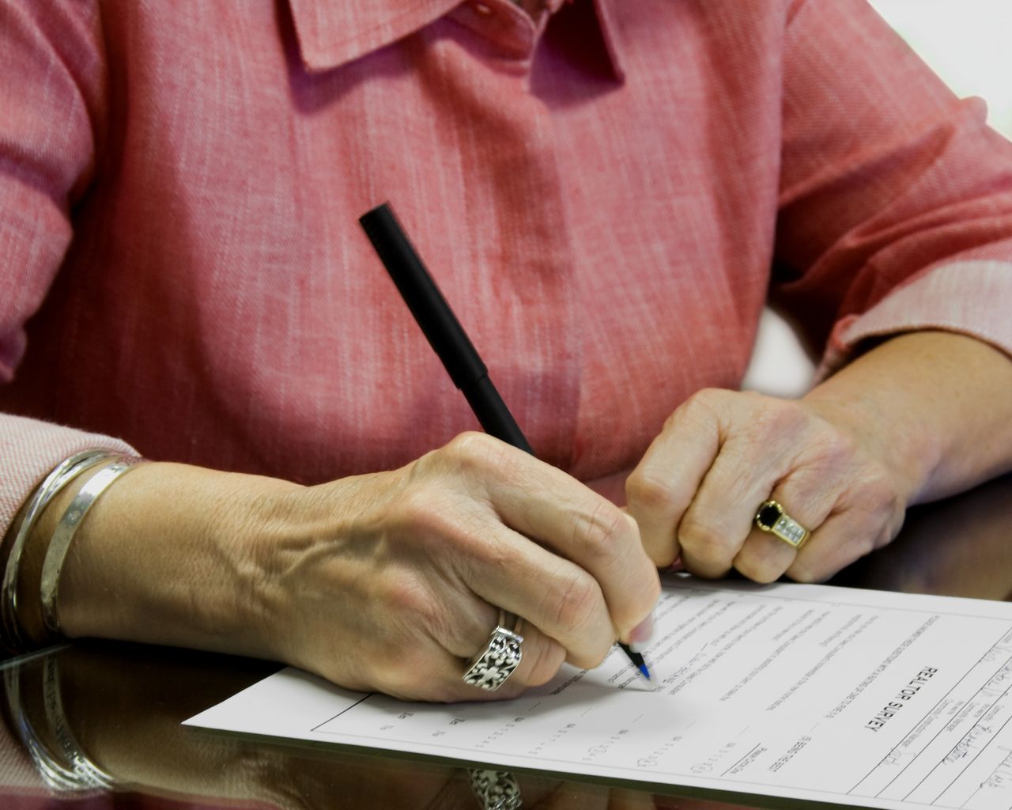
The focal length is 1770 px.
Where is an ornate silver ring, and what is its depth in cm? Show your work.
Pixel: (497, 655)
Endpoints: (479, 686), (519, 617)
Apparent span = √((519 − 479)² + (686 − 617)²) = 80 px
Real span ≈ 1.9 cm
Depth = focal length × real span / apparent span = 1770 × 1.9 / 80 = 42.0 cm
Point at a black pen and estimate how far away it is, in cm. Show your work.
Pixel: (447, 336)
Endpoints: (371, 210), (646, 676)
Apparent span = √((646 − 371)² + (676 − 210)²) = 541 px
Real span ≈ 14.5 cm
Depth = focal length × real span / apparent span = 1770 × 14.5 / 541 = 47.4 cm
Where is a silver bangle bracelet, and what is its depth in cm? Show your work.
Pixel: (68, 535)
Endpoints: (46, 628), (120, 456)
Apparent span = √((120 − 46)² + (628 − 456)²) = 187 px
Real span ≈ 5.0 cm
Depth = focal length × real span / apparent span = 1770 × 5.0 / 187 = 47.3 cm
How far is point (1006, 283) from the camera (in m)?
0.665
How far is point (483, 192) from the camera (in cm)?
63.8
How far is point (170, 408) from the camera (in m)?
0.598
